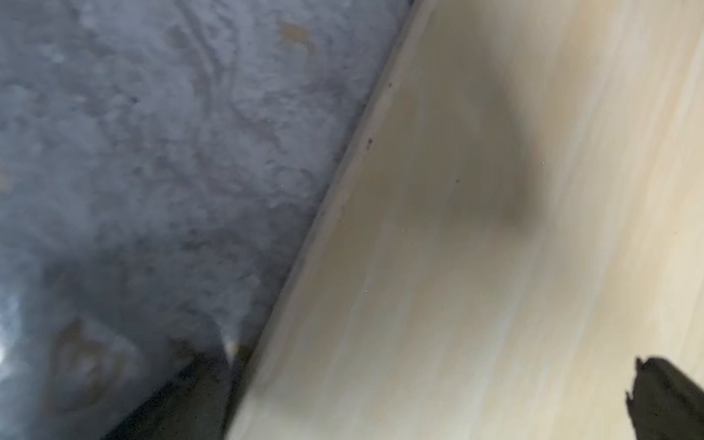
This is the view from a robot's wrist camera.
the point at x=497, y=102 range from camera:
0.108 m
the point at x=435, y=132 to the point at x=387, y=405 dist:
0.063 m
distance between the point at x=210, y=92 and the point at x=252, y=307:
0.043 m
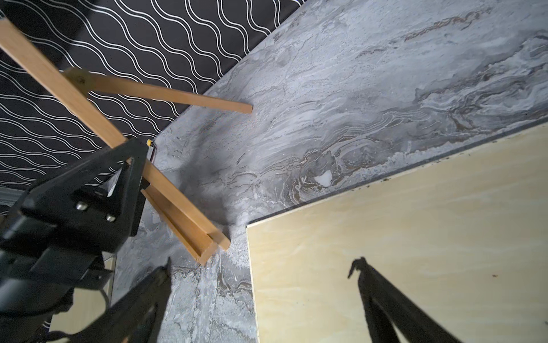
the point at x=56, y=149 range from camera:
0.539 m
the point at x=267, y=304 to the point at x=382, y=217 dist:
0.158 m
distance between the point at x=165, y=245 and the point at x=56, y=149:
0.473 m
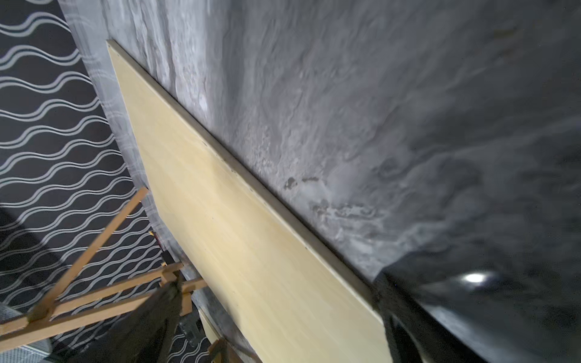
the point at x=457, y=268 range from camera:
0.067 m
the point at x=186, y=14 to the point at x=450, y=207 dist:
0.140 m
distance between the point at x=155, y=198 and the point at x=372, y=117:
0.360 m
